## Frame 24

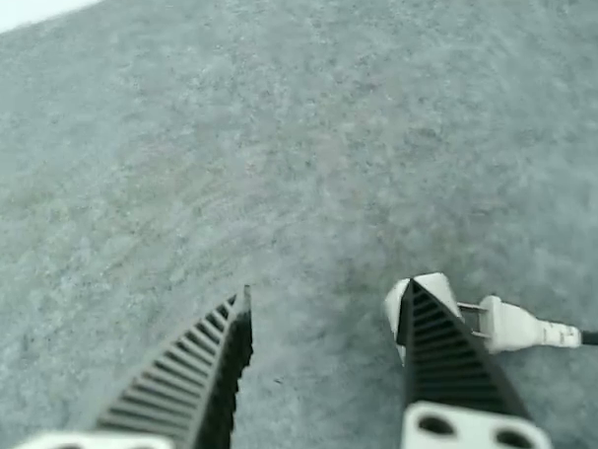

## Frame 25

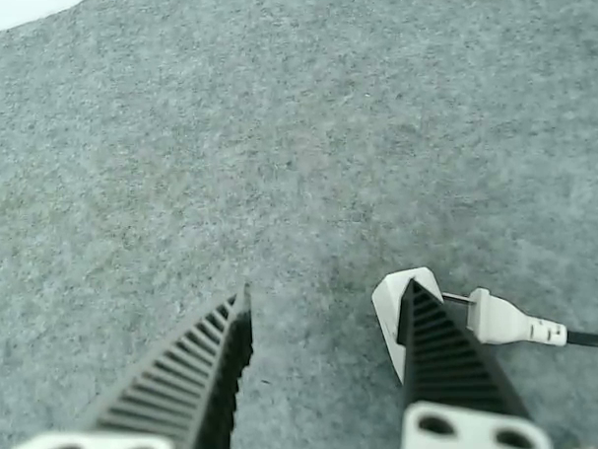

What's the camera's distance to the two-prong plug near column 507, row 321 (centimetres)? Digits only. 18.8
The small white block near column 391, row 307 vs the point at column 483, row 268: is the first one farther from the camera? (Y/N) N
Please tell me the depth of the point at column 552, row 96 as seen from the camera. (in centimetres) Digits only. 24.8
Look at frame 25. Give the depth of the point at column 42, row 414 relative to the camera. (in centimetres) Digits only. 21.4
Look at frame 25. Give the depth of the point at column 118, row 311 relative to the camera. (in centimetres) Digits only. 23.4
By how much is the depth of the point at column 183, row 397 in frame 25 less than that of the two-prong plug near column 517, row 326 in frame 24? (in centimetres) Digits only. 10.5
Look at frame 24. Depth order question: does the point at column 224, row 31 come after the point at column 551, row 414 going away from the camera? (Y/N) Y
